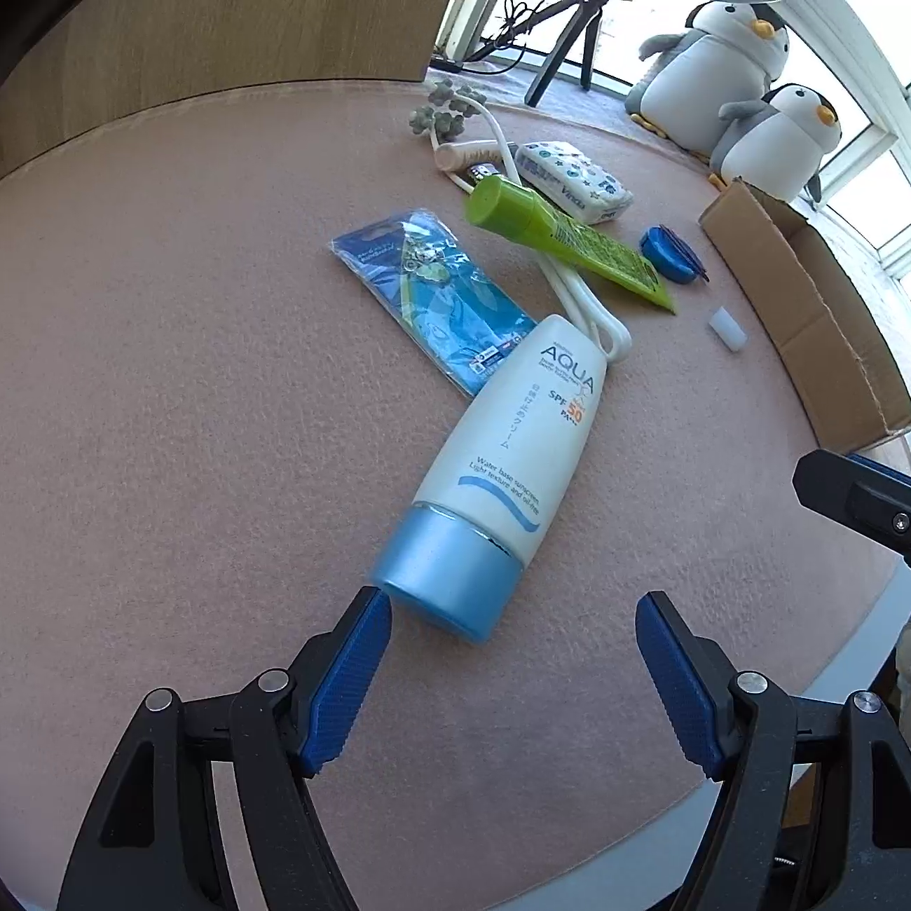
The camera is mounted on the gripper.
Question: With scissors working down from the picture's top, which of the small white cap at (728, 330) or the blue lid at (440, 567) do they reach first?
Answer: the small white cap

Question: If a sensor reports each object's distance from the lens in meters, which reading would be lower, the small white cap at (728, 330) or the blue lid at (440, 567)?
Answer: the blue lid

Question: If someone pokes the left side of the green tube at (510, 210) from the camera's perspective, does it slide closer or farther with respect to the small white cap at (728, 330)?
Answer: closer

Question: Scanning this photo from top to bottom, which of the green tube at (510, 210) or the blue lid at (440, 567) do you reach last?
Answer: the blue lid

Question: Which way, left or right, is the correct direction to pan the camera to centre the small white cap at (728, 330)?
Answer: right

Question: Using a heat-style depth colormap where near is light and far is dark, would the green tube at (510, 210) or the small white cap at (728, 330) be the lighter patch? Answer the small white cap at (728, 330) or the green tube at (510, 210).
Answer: the green tube

